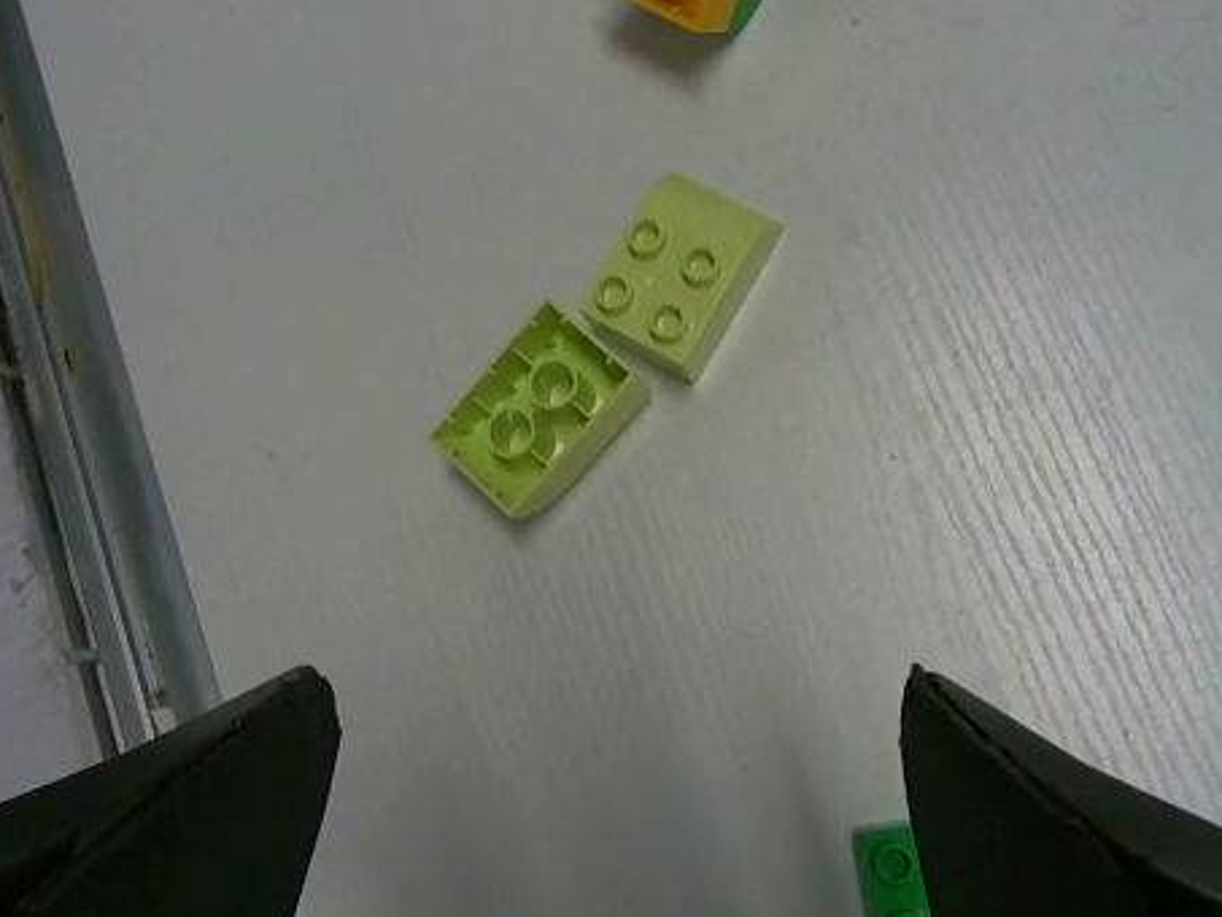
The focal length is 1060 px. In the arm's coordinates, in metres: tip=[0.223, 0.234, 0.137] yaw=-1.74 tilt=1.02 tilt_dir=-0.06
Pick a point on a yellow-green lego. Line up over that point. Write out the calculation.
Yellow-green lego: pixel (557, 397)
Spot straight below the gripper: (722, 701)
Gap right in the picture ~ -0.042 m
Gap up in the picture ~ 0.079 m
Picture right, in the arm's axes = (cos(yaw), sin(yaw)) = (cos(-1.74), sin(-1.74)) = (-0.168, -0.986)
Picture up, in the arm's axes = (-sin(yaw), cos(yaw)) = (0.986, -0.168)
Move = gap right * picture right + gap up * picture up = -0.042 * (-0.168, -0.986) + 0.079 * (0.986, -0.168) = (0.085, 0.028) m
Target = tip + move = (0.223, 0.234) + (0.085, 0.028) = (0.308, 0.262) m
Length of the move = sqrt(0.085**2 + 0.028**2) = 0.089 m
Lined up before moving (within 0.02 m)? 0.089 >= 0.02, so no
